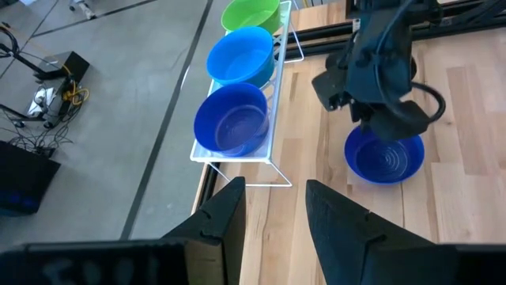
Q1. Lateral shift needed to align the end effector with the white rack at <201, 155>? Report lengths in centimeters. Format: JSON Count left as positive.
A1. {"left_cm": 9.7}

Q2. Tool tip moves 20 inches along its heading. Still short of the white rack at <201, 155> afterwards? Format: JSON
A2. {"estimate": false}

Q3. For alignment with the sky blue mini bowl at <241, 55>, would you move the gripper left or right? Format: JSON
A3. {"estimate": "left"}

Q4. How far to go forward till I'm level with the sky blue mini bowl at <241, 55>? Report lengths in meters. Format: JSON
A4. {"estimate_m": 0.404}

